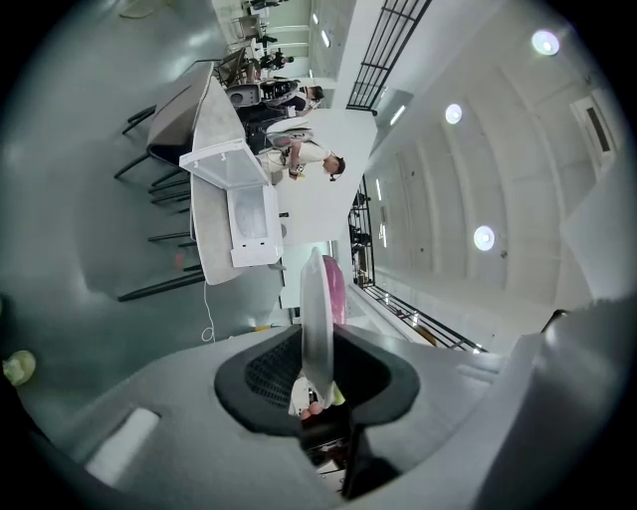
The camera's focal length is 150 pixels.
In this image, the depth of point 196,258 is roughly 1.27 m.
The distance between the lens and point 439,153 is 3.66 m.
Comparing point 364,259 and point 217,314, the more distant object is point 364,259.
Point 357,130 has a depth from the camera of 3.50 m.
